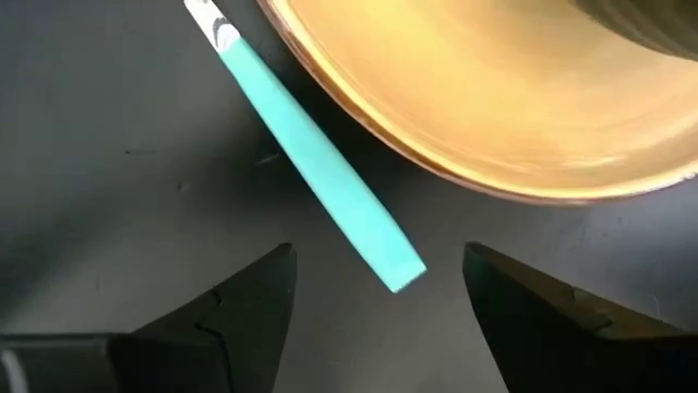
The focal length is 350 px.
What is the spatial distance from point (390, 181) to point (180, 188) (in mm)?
87

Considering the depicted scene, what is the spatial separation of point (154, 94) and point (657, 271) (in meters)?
0.27

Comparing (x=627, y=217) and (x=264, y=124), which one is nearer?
(x=264, y=124)

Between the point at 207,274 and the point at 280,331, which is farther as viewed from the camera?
the point at 207,274

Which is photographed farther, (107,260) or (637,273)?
(637,273)

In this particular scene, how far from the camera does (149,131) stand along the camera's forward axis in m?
0.13

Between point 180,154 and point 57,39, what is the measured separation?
53 mm

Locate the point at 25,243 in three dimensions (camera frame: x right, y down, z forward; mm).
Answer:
(-126, 17, 135)

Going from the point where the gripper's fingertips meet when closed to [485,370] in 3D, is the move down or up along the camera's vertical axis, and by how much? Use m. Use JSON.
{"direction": "down", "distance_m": 0.076}

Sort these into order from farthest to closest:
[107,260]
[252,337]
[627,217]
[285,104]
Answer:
1. [627,217]
2. [107,260]
3. [285,104]
4. [252,337]

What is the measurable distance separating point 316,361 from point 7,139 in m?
0.15

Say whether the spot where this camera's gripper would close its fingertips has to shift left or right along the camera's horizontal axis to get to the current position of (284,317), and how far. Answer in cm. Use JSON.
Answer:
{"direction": "left", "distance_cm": 2.8}

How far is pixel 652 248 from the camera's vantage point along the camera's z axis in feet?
0.63

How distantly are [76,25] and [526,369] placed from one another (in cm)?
16.9

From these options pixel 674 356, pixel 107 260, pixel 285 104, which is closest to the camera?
pixel 674 356

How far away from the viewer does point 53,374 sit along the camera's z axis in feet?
0.12

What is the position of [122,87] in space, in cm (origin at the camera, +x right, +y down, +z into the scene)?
(-8.3, -4.0, 12.7)

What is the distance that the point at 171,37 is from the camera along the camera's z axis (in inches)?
4.93

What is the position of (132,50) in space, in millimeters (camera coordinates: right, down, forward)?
(-78, -53, 124)

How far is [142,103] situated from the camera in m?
0.13

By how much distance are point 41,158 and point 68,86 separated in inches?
1.13

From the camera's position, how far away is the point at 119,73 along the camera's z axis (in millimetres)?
125

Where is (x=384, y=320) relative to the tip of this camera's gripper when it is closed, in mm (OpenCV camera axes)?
(6, 41, 65)

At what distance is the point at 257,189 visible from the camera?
146 mm

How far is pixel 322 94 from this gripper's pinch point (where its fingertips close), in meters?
0.07

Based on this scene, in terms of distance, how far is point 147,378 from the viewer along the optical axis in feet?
0.13

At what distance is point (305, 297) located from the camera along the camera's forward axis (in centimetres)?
16.4
